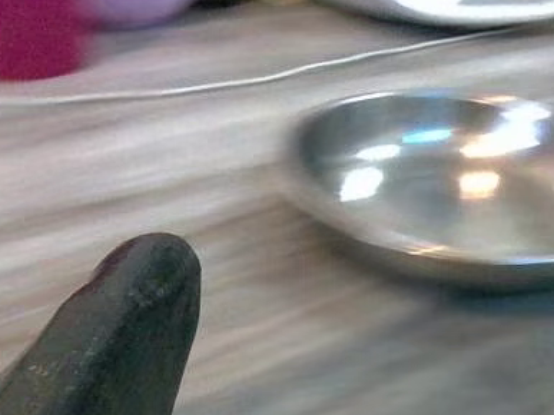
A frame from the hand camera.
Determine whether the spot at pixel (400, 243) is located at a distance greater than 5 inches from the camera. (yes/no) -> Yes.
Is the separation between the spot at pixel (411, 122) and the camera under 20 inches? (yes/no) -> Yes.
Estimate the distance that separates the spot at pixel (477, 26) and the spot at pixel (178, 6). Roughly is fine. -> ~10 inches.
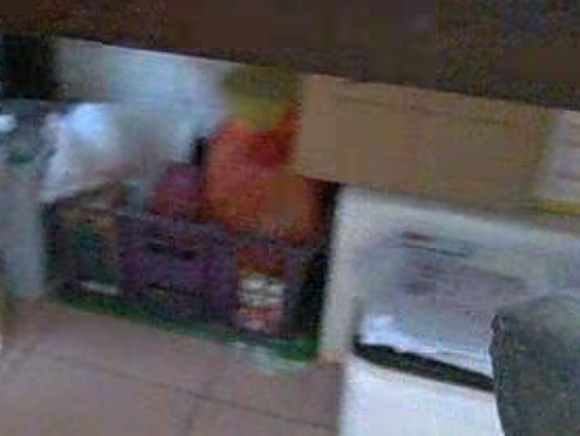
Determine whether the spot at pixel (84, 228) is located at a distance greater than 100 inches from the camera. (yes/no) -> No.
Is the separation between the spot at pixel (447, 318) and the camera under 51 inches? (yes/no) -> Yes.
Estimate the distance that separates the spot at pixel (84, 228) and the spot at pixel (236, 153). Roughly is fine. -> ~10 inches.
